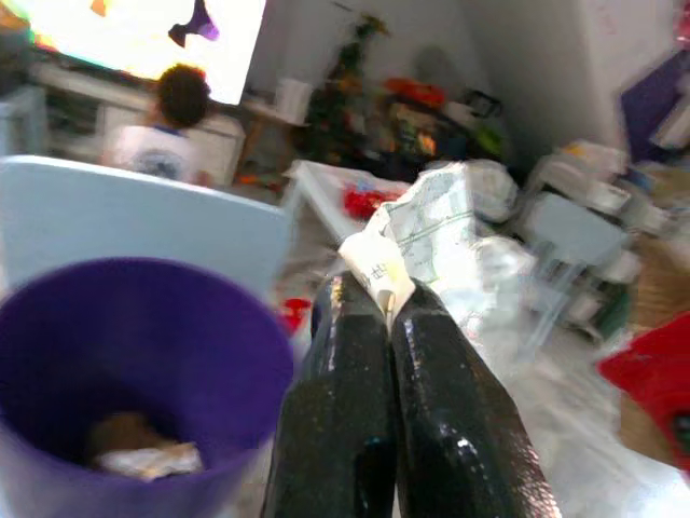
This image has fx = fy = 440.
distance from camera to point (283, 217):
0.64 m
depth to point (55, 163):
0.50 m
point (650, 377) vs point (374, 192) closest:
Point (650, 377)
point (494, 313) distance from viewpoint:
0.12 m
depth to point (482, 369):
0.07 m
3D dist point (405, 395) to point (374, 192):
1.11 m
lens-to-point (405, 395) distance:
0.06 m
